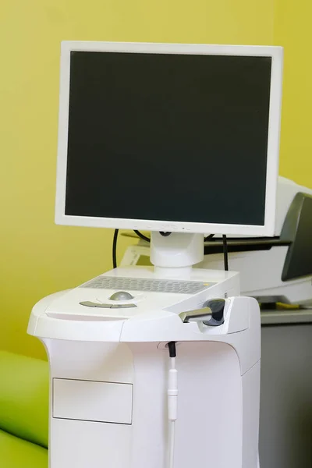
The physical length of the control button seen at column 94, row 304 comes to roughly 0.05 m.
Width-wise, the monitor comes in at 0.37 m.
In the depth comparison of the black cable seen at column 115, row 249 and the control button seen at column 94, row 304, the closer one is the control button.
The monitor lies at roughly 1.68 m from the camera.
